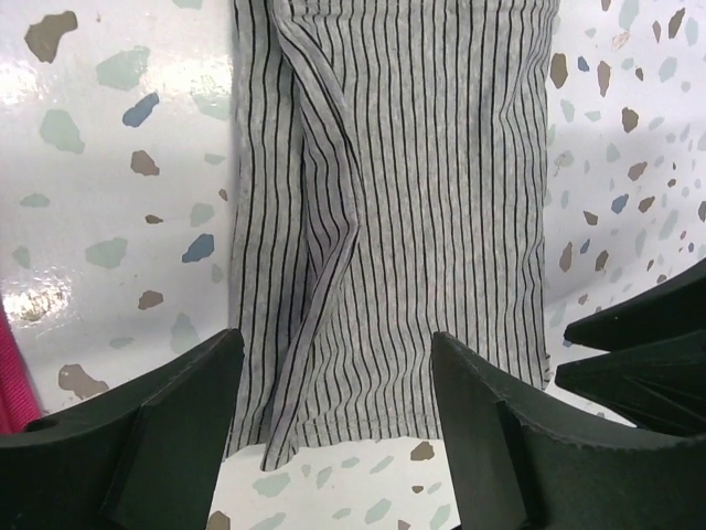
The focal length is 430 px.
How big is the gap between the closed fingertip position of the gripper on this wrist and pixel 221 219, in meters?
0.078

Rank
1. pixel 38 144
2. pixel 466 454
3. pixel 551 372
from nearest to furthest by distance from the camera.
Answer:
pixel 466 454, pixel 38 144, pixel 551 372

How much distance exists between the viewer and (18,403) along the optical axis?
16.4 cm

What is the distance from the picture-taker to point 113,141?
160 millimetres

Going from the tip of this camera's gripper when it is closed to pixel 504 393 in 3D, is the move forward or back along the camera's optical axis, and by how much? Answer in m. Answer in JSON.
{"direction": "back", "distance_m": 0.059}

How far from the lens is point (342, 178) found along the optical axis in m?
0.181

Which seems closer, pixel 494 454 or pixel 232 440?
pixel 494 454

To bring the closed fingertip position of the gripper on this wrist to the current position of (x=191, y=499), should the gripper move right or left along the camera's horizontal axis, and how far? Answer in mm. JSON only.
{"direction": "left", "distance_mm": 32}

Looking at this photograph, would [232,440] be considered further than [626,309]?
No

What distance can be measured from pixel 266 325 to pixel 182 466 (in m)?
0.110

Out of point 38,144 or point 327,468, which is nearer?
point 38,144

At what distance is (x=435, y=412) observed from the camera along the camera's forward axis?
265 millimetres

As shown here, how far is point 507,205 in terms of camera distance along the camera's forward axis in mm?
245

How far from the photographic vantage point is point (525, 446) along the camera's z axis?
68 mm

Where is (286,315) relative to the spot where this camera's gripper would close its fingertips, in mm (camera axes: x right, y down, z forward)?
(-27, -2, 59)

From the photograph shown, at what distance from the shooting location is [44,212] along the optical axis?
0.156 metres

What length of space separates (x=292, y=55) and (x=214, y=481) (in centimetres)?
15.4

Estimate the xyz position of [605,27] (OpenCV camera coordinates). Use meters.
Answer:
(0.147, -0.145, 0.255)

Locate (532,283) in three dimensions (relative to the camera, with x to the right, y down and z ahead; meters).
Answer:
(0.106, 0.009, 0.265)

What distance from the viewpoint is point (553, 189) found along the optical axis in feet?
0.882

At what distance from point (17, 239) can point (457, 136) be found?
199 mm

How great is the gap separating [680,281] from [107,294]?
278mm

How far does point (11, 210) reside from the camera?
0.496 ft

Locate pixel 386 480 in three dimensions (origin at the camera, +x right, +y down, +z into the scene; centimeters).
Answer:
(1.7, 13.4, 27.0)

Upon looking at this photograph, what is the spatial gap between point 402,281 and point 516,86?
11.9 cm

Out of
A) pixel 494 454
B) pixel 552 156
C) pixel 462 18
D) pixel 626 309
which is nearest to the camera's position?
pixel 494 454

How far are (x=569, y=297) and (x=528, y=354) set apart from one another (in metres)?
0.063
